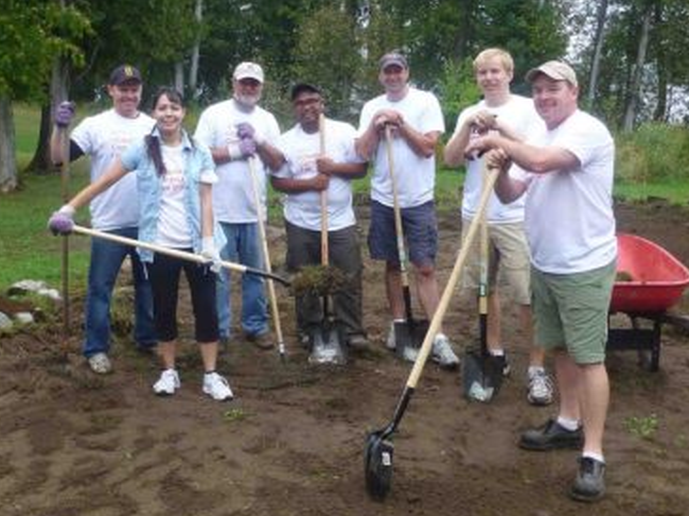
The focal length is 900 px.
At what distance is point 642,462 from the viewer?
4644mm

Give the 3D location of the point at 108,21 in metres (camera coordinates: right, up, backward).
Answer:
(-4.78, 4.80, -17.90)

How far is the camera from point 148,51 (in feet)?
60.6

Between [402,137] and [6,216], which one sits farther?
[6,216]

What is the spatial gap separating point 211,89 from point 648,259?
138 feet

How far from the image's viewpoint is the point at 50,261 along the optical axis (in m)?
9.69

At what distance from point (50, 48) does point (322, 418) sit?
10.3m

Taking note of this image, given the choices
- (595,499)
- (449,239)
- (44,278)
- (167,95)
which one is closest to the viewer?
(595,499)

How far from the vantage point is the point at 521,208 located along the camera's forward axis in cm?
545

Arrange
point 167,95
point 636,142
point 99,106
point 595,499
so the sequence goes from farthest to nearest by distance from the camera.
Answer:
point 99,106 > point 636,142 > point 167,95 > point 595,499

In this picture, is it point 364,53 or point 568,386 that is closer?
point 568,386

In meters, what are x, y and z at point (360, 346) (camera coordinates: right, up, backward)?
(0.11, -0.61, -6.19)

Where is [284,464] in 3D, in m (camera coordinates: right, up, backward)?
(-0.30, -1.02, -4.49)

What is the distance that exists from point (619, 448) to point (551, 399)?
26.8 inches

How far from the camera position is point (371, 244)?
6.11 metres

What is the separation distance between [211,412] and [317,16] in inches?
832

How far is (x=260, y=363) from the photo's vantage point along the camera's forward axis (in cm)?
608

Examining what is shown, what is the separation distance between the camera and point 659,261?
21.6ft

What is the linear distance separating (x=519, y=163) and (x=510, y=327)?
11.2 ft

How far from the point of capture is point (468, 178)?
5587mm

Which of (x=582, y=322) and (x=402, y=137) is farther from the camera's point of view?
(x=402, y=137)

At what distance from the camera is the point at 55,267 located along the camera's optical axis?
9314 millimetres

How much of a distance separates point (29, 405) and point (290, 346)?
193cm
